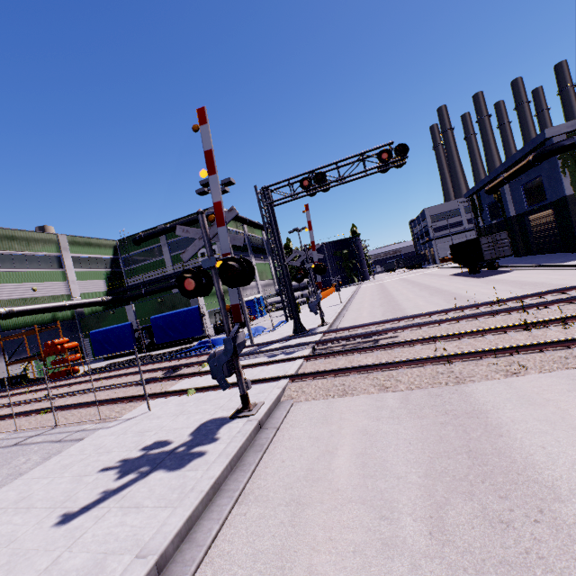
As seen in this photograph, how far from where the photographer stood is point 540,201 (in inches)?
1129

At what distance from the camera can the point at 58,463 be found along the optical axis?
6809 millimetres

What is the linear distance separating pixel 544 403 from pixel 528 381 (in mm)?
1012

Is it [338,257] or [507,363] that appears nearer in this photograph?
[507,363]

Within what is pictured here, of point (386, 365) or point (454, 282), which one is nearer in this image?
point (386, 365)

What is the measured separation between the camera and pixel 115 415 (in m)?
9.82

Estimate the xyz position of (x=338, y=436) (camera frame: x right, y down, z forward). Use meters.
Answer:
(0.99, 2.89, 5.61)

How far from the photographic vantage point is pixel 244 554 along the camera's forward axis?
3504 mm

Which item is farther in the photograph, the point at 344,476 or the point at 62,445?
the point at 62,445

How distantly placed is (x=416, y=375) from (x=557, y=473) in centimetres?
375

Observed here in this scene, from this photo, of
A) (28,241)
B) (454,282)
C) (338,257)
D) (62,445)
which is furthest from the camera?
(338,257)

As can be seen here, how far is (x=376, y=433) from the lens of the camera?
5.40 meters

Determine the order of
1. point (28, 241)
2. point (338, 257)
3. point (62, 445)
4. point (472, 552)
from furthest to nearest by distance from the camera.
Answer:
point (338, 257)
point (28, 241)
point (62, 445)
point (472, 552)

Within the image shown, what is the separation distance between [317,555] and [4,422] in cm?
1536

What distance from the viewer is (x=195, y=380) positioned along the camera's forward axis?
1170 centimetres

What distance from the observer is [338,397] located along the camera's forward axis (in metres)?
7.32

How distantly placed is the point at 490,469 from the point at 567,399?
250cm

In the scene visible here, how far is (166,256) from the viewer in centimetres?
3850

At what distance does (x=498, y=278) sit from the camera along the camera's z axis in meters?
22.3

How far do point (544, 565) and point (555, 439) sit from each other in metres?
2.18

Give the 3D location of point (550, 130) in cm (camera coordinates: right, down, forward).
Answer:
(2165, -1303, 2377)

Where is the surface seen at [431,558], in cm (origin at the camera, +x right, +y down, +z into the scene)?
(147, 277, 295)

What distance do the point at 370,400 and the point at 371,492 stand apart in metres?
2.95
